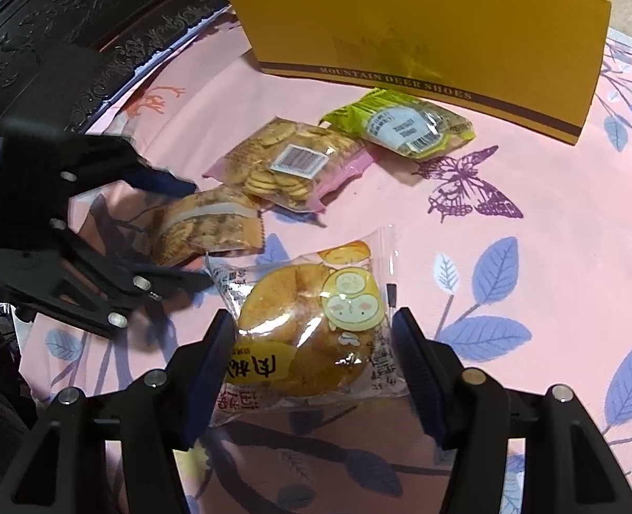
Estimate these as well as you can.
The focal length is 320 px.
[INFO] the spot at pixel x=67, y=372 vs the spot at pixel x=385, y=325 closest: The spot at pixel x=385, y=325.
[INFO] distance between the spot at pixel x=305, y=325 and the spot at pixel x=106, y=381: 18.7 centimeters.
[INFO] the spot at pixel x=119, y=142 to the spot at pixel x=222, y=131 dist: 11.8 centimeters.
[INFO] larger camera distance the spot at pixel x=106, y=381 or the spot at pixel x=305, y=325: The spot at pixel x=106, y=381.
